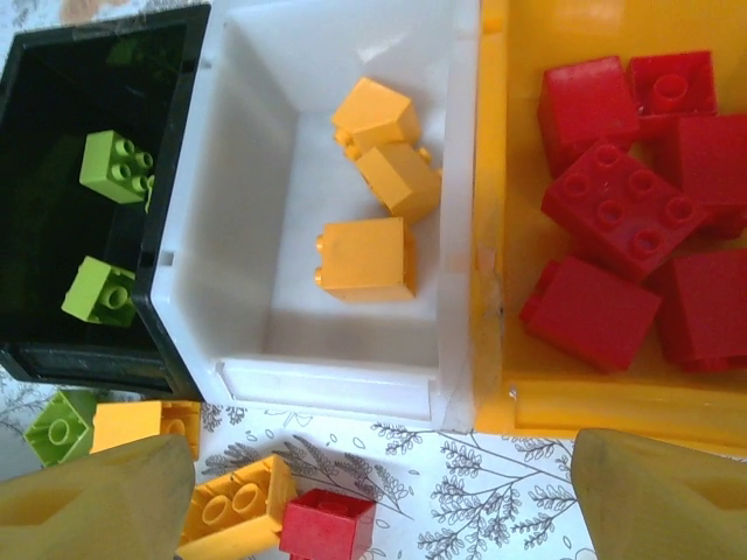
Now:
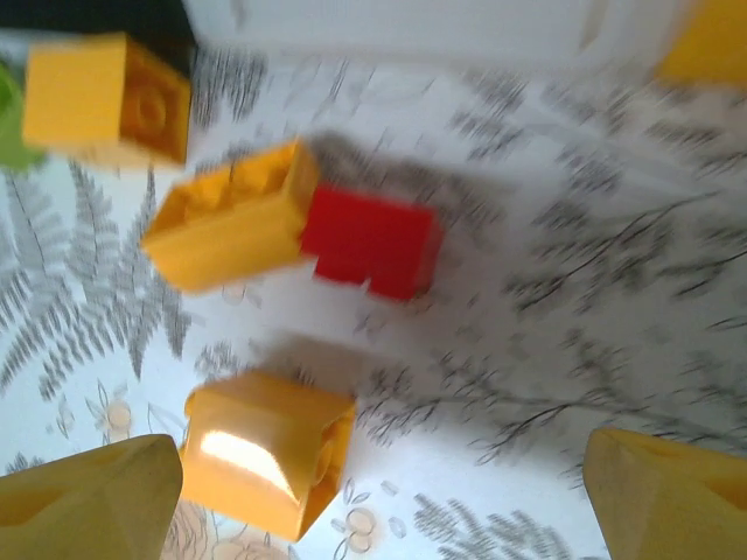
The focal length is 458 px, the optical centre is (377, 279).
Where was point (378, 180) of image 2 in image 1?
[330, 467]
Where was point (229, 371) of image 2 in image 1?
out of view
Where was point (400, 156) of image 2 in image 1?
[343, 450]
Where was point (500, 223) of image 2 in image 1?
[411, 496]
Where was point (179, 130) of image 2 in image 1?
[194, 435]
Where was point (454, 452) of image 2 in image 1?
out of view
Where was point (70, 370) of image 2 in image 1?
out of view
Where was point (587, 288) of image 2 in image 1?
[471, 540]
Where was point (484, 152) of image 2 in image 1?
[396, 446]
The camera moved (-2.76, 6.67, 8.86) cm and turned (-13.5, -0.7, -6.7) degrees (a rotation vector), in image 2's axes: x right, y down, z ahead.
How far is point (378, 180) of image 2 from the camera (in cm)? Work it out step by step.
In image 1: (330, 467)
Lens distortion: small
With the camera's turn undone = (330, 467) rotated by (13.5, 0.7, 6.7) degrees = (324, 344)
Parallax in y = 344 - 180 = 164 px
Pixels from centre = 344 - 279 = 65 px
Depth = (focal length * move down - pixels from centre * move ahead) / parallax = (458 * 6.67 - 65 * 8.86) / 164 = (3054.86 - 575.9) / 164 = 2478.96 / 164 = 15.1 cm
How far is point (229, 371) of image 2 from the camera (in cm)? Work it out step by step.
In image 1: out of view, so can't triangulate
Depth: about 15.9 cm
